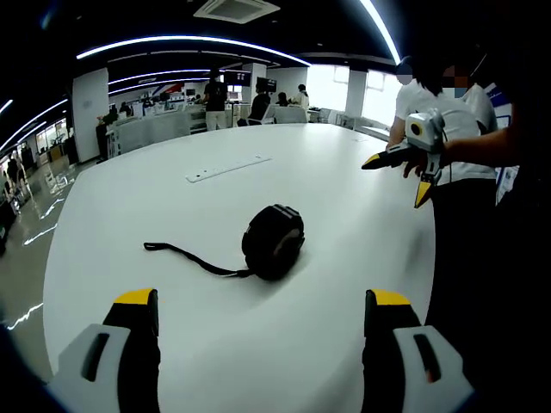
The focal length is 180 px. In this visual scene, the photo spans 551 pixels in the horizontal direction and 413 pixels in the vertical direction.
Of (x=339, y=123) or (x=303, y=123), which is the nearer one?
(x=303, y=123)

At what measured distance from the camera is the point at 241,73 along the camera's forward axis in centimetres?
301.0

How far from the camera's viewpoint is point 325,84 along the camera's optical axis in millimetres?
5031

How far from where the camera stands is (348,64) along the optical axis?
13.315 ft

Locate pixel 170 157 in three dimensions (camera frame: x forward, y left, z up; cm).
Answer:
(60.9, 38.5, 19.9)

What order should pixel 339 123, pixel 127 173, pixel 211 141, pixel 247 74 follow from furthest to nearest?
pixel 339 123 → pixel 247 74 → pixel 211 141 → pixel 127 173

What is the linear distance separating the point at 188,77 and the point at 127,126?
20.198ft

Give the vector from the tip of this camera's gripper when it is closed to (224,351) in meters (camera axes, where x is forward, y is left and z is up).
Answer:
(0.030, 0.052, -0.094)

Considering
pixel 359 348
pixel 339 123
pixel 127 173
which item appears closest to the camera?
pixel 359 348

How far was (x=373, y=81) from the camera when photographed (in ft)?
12.522

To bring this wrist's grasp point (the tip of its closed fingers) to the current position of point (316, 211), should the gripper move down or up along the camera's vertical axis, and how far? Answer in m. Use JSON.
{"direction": "up", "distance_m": 0.053}

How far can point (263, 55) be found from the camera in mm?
4507

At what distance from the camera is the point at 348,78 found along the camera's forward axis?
4302 millimetres

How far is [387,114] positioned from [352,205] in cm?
552.0

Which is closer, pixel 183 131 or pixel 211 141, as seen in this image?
pixel 211 141

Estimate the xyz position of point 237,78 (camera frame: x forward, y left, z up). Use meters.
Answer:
(3.027, 0.676, 2.686)

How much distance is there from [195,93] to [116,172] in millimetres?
6113

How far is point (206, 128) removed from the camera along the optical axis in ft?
9.691

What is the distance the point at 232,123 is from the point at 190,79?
3755 millimetres

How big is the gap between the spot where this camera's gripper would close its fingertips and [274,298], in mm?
108

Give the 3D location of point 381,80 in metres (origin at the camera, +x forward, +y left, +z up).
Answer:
(3.599, -3.310, 3.789)

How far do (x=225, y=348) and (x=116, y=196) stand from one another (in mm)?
463

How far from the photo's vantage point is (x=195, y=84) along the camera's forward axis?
5097mm

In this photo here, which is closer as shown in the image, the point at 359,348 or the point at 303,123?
the point at 359,348

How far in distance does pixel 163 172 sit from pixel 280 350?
548 mm

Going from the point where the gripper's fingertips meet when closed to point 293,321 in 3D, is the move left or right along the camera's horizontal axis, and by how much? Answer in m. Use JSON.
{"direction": "right", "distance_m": 0.024}

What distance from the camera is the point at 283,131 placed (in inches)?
43.65
